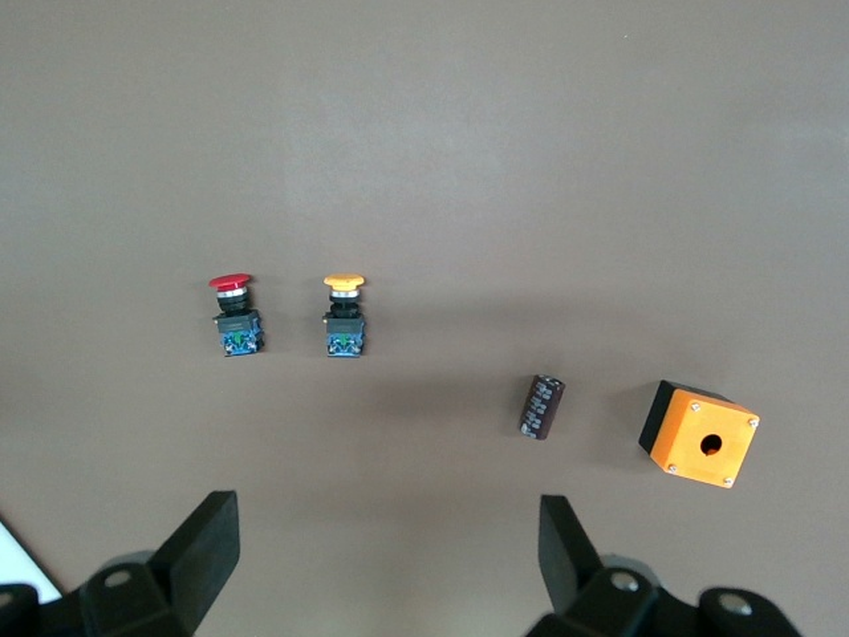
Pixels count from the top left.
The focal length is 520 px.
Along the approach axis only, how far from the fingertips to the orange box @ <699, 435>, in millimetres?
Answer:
Roughly 314 millimetres
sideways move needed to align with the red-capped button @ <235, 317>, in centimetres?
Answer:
Left 17.3 centimetres
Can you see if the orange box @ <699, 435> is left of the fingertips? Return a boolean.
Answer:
False
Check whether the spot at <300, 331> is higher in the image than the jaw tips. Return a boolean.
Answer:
True
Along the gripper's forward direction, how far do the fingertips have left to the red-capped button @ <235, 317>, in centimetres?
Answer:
Roughly 34.1 centimetres
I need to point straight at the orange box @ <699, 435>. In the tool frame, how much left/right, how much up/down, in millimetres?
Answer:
Right 274 millimetres, down 88 millimetres
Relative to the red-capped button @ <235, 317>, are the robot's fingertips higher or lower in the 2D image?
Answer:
Lower
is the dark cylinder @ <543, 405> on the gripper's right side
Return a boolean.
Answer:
True
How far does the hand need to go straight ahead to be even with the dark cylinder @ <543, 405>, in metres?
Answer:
Roughly 0.348 metres
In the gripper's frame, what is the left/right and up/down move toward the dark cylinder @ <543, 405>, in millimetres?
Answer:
Right 130 millimetres, down 67 millimetres
